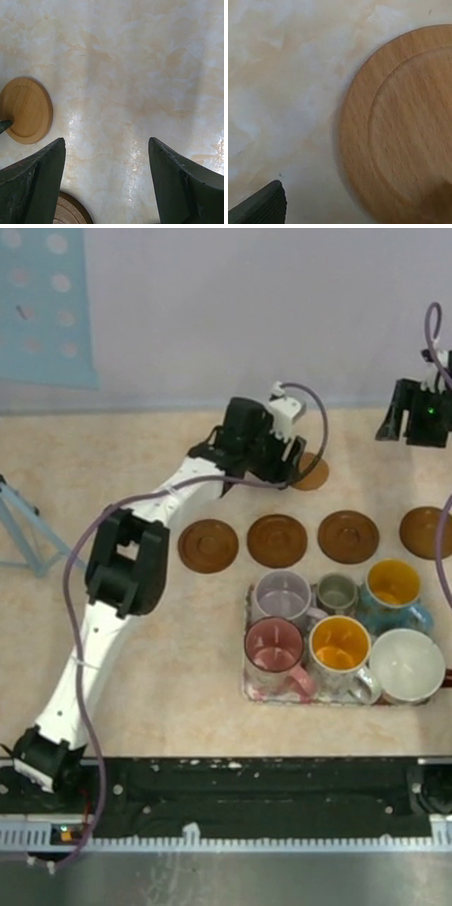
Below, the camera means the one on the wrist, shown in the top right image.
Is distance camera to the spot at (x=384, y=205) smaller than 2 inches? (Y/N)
N

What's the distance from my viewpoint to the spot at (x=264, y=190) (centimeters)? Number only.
13.6

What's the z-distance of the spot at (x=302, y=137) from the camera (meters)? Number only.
0.163

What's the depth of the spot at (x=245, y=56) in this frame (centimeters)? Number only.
17.0

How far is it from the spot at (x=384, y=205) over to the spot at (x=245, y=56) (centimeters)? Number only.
8.3

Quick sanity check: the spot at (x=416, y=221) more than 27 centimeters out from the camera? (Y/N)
N

